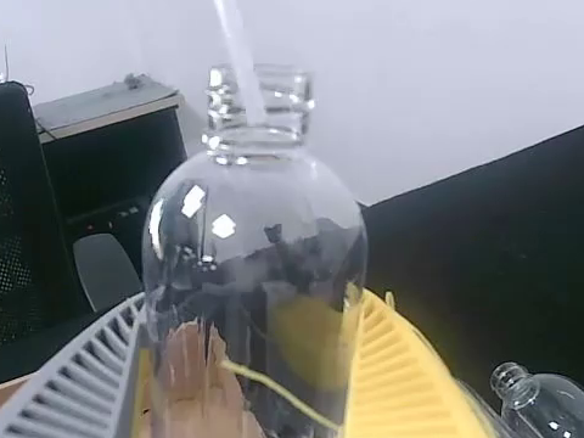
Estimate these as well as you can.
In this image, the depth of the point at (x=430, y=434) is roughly 8.5 centimetres.
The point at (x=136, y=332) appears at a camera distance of 10.3 centimetres.
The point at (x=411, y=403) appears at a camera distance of 9.2 centimetres.
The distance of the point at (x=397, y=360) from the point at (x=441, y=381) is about 0.8 centimetres.
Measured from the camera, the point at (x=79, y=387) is 8.9 centimetres away.
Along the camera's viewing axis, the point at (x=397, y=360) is 10.1 centimetres out.
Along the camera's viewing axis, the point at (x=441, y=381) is 9.6 centimetres out.
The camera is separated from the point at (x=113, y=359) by 9.7 centimetres.
